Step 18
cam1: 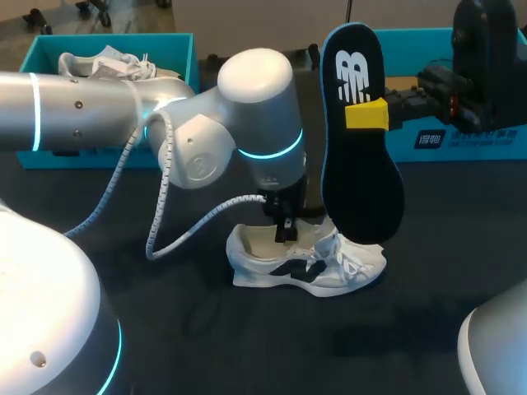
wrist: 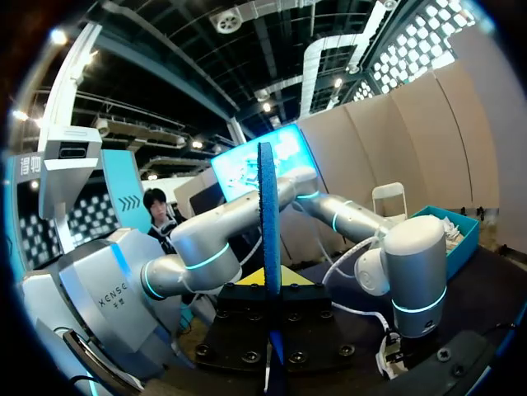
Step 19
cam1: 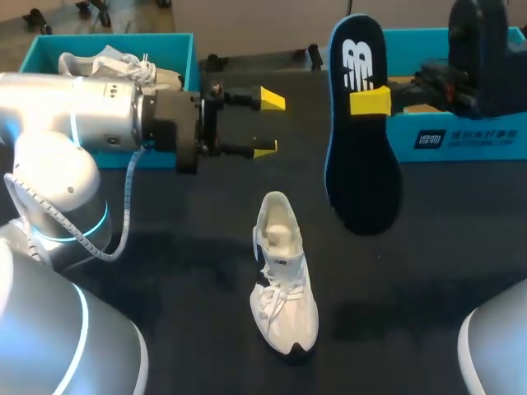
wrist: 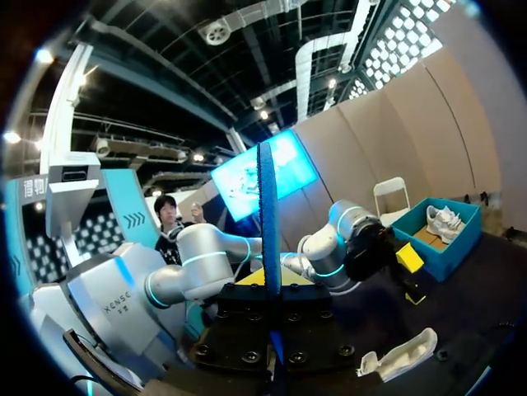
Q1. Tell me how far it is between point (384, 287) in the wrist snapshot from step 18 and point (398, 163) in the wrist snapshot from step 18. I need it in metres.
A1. approx. 2.23 meters

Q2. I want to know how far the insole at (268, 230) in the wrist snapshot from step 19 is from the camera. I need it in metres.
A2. approx. 0.08 meters

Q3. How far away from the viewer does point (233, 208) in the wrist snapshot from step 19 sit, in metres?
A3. approx. 1.92 meters

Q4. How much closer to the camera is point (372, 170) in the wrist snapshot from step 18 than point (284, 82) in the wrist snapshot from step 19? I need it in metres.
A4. 2.47 meters

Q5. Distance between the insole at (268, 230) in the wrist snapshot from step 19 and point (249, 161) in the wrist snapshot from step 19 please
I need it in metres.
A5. approx. 1.86 meters

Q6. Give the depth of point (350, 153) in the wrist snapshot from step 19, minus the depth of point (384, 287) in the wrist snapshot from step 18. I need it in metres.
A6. 1.69 meters

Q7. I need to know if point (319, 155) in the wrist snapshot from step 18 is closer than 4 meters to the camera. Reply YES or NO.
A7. YES

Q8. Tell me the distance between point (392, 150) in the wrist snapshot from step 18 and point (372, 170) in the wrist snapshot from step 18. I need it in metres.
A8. approx. 0.41 meters

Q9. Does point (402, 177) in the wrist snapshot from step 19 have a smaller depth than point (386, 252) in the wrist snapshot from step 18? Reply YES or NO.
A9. NO

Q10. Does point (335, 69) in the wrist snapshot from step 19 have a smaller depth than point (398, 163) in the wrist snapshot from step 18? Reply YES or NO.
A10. NO

